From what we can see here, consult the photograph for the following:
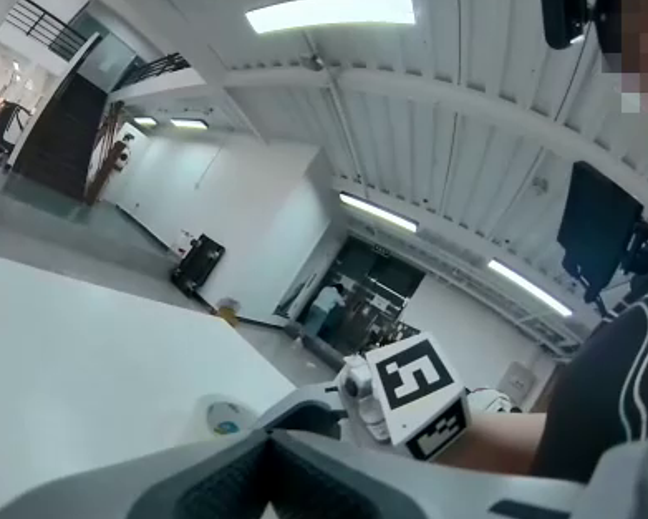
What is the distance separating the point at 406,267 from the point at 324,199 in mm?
1846

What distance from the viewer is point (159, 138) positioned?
177.95 inches

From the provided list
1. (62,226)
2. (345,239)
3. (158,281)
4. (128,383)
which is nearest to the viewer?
(128,383)

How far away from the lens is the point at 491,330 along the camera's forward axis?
3.738 meters

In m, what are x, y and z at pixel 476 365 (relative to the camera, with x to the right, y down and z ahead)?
(2.528, 1.587, 3.616)

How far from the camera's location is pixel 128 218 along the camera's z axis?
398.1 cm

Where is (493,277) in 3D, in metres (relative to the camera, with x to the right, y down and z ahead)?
(2.557, 0.190, 3.561)

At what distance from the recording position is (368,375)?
0.195 meters

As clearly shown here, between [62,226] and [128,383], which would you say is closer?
[128,383]

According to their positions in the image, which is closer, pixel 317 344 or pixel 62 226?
pixel 62 226

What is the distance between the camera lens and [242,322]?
3.618 m

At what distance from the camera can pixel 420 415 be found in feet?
0.491

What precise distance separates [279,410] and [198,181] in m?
4.380

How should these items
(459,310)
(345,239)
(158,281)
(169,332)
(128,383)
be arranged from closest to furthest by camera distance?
(128,383) < (169,332) < (158,281) < (459,310) < (345,239)

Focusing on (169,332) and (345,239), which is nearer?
(169,332)

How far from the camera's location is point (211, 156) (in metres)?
3.907

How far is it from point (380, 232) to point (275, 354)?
2.745m

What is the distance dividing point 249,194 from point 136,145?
369.2cm

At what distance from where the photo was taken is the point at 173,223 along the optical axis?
12.093 ft

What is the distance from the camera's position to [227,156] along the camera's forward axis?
12.482 ft

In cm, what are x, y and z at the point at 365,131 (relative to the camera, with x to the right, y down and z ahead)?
(49.0, -143.2, 277.9)

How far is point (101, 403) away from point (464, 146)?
2759 mm

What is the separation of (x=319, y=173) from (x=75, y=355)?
146.65 inches
